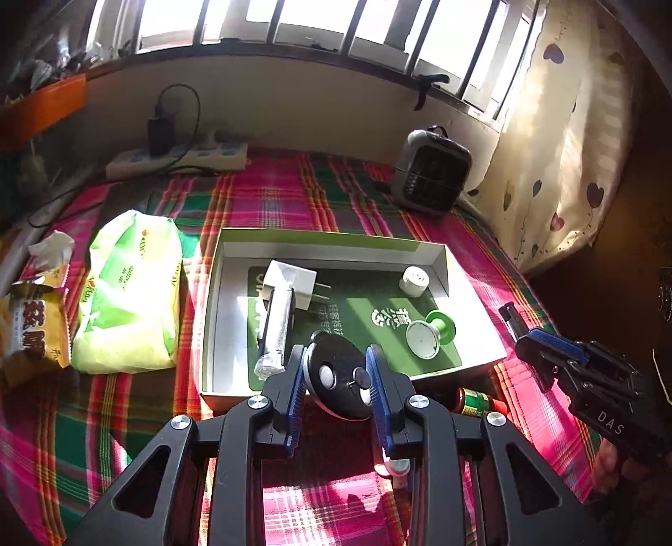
camera-to-point (x=299, y=381) distance: 3.6 in
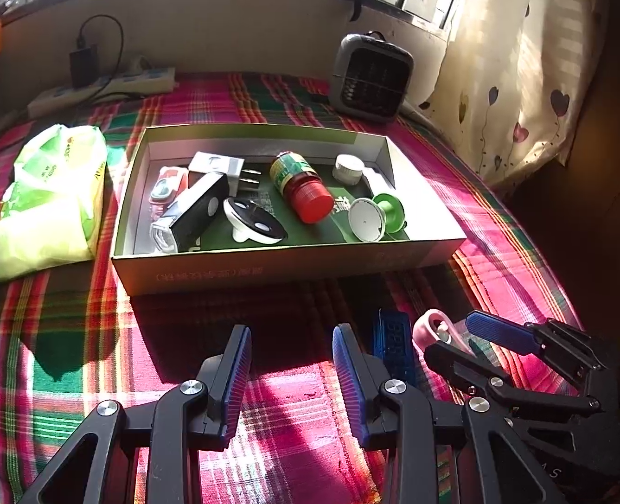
camera-to-point (x=146, y=324) distance: 5.3 in
